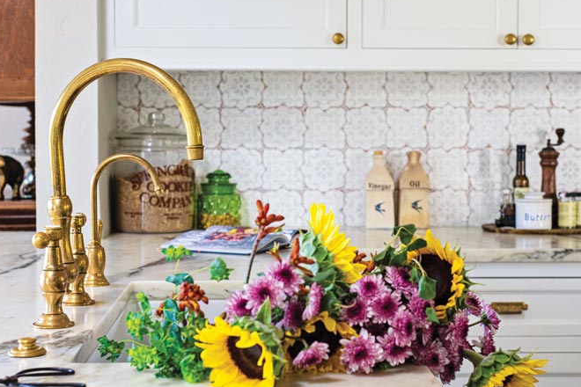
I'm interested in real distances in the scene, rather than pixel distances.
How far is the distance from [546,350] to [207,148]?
1.30 m

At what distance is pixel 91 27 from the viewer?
244 centimetres

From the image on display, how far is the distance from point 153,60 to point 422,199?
0.99m

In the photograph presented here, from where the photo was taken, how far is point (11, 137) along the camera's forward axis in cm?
316

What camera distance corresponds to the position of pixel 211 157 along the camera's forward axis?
282 cm

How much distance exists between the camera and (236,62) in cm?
246

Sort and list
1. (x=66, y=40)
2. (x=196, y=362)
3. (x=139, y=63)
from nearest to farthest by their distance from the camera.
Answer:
(x=196, y=362) → (x=139, y=63) → (x=66, y=40)

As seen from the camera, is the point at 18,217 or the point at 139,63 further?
the point at 18,217

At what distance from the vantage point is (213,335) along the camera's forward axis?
3.06 feet

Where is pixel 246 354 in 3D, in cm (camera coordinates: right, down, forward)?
(-5, 19, 96)

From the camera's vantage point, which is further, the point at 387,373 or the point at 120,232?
the point at 120,232

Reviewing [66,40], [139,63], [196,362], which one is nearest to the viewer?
[196,362]

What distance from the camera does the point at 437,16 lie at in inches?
96.9

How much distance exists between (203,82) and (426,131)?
0.79 meters

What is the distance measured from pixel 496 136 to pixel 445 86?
0.82ft

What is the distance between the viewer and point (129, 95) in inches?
111

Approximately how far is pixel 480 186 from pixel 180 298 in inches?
77.9

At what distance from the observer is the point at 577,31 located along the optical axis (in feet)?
8.09

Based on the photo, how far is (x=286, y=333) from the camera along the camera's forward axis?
38.4 inches

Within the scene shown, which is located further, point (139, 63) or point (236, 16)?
point (236, 16)

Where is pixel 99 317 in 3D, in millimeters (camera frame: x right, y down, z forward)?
(-331, 214, 1413)

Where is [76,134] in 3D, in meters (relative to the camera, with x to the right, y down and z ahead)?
(-0.65, -0.18, 2.48)

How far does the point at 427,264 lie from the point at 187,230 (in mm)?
1736
